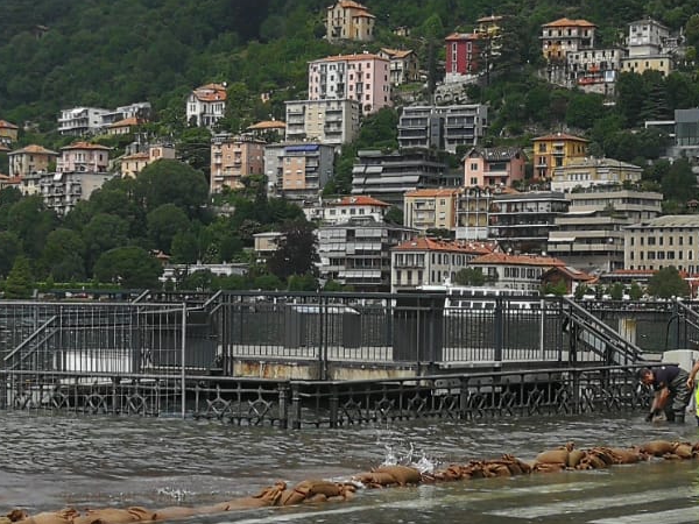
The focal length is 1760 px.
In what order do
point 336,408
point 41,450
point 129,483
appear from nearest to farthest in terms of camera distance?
point 129,483
point 41,450
point 336,408

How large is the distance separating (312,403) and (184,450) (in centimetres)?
559

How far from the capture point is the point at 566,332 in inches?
1206

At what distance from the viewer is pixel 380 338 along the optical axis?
28.0 metres

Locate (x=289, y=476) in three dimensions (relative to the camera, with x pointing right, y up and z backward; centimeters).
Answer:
(-59, -212, -1734)

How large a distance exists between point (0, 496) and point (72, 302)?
604 inches

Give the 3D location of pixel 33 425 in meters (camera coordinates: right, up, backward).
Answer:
(-4.45, -2.30, -24.67)

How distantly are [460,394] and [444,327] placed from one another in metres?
1.29

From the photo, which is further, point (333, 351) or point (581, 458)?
point (333, 351)

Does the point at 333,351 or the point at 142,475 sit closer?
the point at 142,475

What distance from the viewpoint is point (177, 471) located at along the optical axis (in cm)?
1776

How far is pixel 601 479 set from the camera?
54.9 ft

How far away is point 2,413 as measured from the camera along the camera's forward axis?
1078 inches

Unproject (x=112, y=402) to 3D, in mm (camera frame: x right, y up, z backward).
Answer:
(-3773, -2235, -27931)

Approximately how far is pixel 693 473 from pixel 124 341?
43.2ft

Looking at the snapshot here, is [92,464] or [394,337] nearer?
[92,464]

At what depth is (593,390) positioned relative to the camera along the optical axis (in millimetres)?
30361

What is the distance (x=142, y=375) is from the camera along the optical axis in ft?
90.6

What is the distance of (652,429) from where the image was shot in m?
25.0

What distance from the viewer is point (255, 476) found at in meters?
17.3

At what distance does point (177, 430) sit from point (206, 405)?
2.84 metres

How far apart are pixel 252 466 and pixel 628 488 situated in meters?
4.42

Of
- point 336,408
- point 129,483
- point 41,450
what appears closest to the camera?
point 129,483
